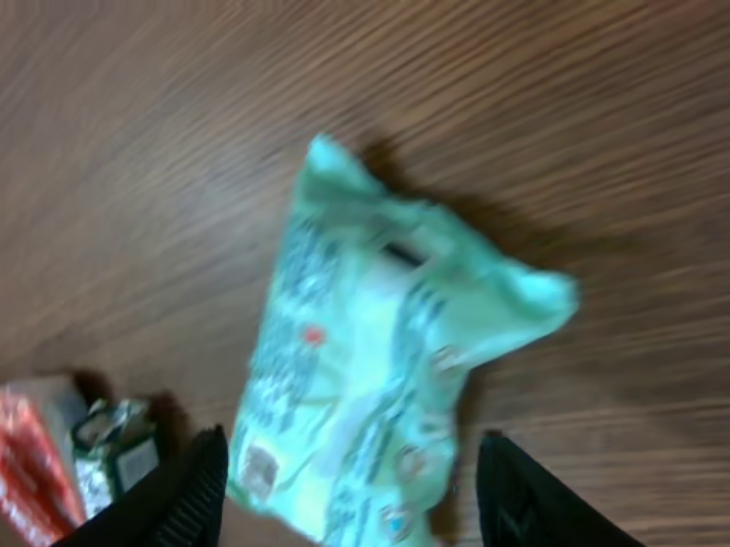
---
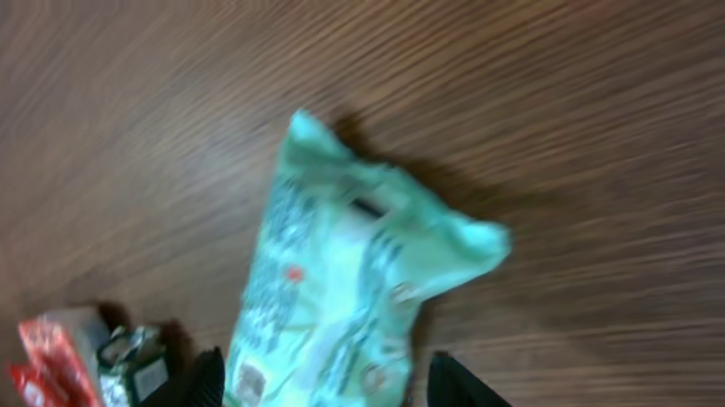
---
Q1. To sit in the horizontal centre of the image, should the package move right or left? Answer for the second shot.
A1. Right

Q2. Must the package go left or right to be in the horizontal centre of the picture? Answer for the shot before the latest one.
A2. Right

